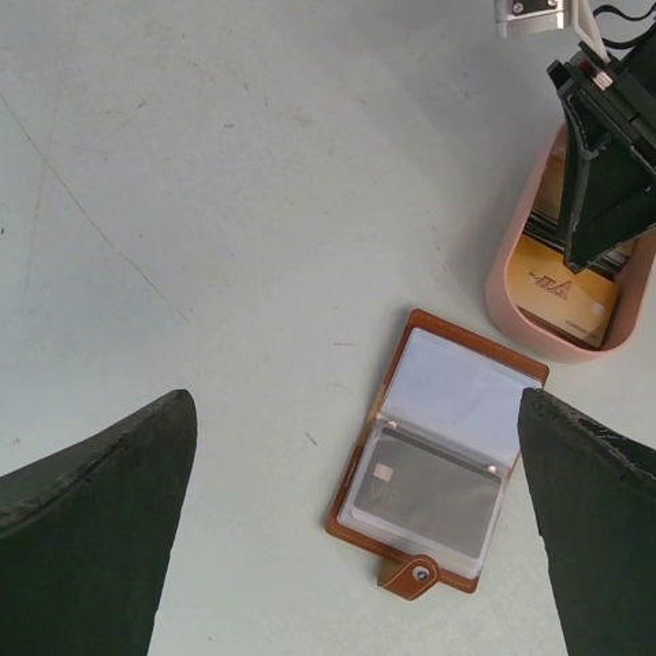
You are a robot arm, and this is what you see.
For alignment with the pink tray near <526, 334>, would you move the gripper left or right?
Right.
Please tell me the depth of the pink tray near <526, 334> as seen from the camera.
0.400 m.
